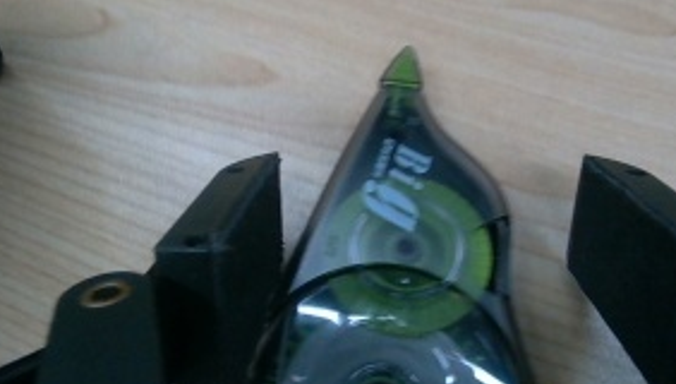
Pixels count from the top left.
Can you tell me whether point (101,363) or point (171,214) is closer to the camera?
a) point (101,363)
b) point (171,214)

a) point (101,363)

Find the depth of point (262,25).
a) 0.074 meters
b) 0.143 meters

b) 0.143 meters

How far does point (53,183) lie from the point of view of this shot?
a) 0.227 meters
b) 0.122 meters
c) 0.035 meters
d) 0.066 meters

b) 0.122 meters

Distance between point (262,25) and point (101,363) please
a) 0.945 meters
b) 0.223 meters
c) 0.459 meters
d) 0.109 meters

d) 0.109 meters

